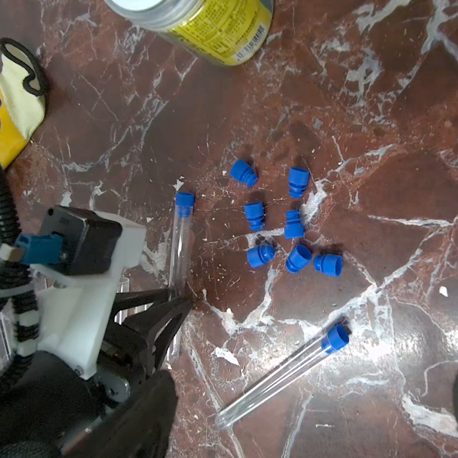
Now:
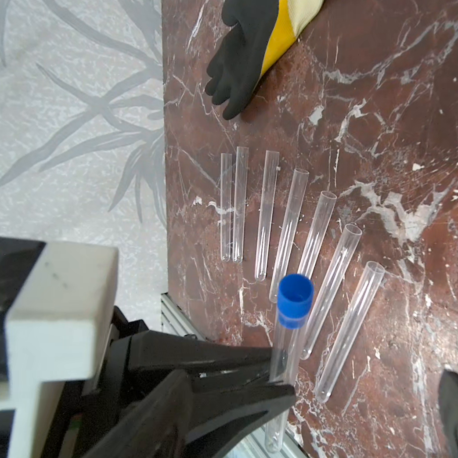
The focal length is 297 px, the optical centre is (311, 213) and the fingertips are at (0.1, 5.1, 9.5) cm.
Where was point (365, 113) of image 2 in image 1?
[104, 191]
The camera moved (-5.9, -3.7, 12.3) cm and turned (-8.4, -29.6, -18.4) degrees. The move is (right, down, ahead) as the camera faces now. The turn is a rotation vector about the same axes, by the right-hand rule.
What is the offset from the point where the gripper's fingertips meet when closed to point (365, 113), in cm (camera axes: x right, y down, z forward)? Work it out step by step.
In image 1: (104, 191)
Lens distortion: small
With the camera's turn undone = (104, 191) rotated by (8.4, 29.6, 18.4) degrees = (299, 121)
Shift in x = 299 - 365 = -66 px
Pixels from centre = 299 - 311 = -12 px
Depth = (focal length × move right - pixels from centre × move ahead) / shift = (297 × (-5.9) - (-12) × 12.3) / (-66) = (-1752.3 - (-147.6)) / (-66) = -1604.7 / (-66) = 24.3 cm
Right of the camera ≈ 4.4 cm
Down from the camera ≈ -7.6 cm
Offset = (right, down, depth) - fingertips = (4.4, -7.6, 24.3) - (0.1, 5.1, 9.5) = (4.3, -12.7, 14.8) cm
Between the fingers? no
